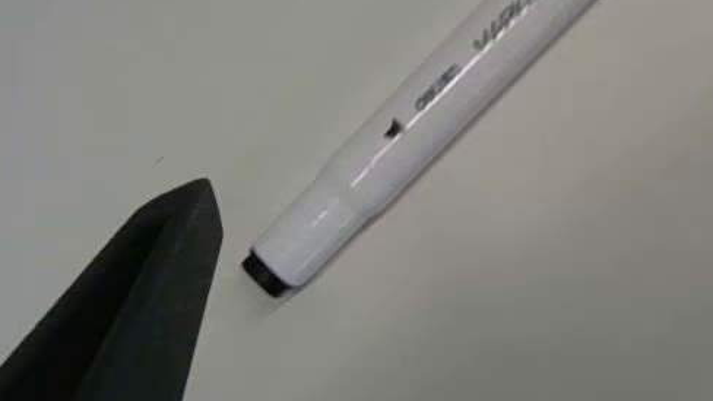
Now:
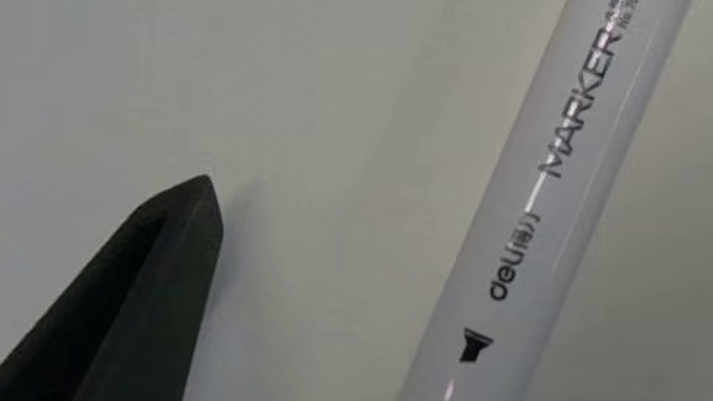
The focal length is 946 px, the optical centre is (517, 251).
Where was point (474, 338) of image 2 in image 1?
[397, 132]
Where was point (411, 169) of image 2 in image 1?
[409, 18]
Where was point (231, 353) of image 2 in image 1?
[261, 87]
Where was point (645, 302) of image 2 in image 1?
[516, 155]
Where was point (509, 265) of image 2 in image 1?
[434, 98]
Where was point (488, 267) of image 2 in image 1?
[422, 94]
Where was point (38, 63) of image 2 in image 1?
out of view
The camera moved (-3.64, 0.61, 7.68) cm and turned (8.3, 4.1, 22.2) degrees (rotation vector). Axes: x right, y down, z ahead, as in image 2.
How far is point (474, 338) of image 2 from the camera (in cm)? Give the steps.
Match in image 1: (397, 132)
Lens distortion: small
With the camera's turn undone = (397, 132) rotated by (-8.3, -4.1, -22.2) degrees = (319, 333)
Shift in x = 319 − 474 = -155 px
Pixels from centre = 319 − 517 = -198 px
Depth = (focal length × move right − pixels from centre × move ahead) ÷ shift = (946 × (-3.64) − (-198) × 7.68) ÷ (-155) = (-3443.44 − (-1520.64)) ÷ (-155) = -1922.8 ÷ (-155) = 12.4 cm
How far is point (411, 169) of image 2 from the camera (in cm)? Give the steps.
Match in image 1: (409, 18)
Lens distortion: small
With the camera's turn undone = (409, 18) rotated by (-8.3, -4.1, -22.2) degrees = (291, 224)
Shift in x = 291 − 411 = -120 px
Pixels from centre = 291 − 517 = -226 px
Depth = (focal length × move right − pixels from centre × move ahead) ÷ shift = (946 × (-3.64) − (-226) × 7.68) ÷ (-120) = (-3443.44 − (-1735.68)) ÷ (-120) = -1707.76 ÷ (-120) = 14.2 cm
